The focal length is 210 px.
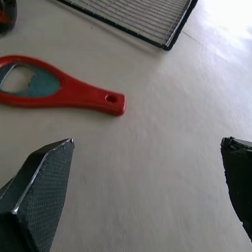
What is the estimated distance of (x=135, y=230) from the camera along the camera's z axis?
0.338 feet

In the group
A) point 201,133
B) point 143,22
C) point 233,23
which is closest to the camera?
point 201,133

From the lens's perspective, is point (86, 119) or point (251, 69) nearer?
point (86, 119)

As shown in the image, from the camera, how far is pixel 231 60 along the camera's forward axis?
0.828 feet

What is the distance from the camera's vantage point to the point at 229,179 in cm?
8.9

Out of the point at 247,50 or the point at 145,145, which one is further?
the point at 247,50

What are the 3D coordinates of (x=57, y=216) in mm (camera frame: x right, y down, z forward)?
(-26, 35, 79)

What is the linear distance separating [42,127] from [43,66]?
53 mm

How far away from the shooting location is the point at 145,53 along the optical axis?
0.675 feet

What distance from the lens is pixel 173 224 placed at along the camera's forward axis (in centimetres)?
10.9

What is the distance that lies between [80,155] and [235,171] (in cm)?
7.9

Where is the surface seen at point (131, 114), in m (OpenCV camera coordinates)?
(0.004, -0.009, 0.150)

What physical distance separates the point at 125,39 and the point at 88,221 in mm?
175

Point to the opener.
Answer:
(47, 89)

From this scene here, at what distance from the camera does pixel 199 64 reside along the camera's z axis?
22.3 cm

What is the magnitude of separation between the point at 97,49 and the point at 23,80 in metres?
0.07

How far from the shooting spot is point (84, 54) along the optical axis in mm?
175

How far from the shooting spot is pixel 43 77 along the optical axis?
5.74 inches
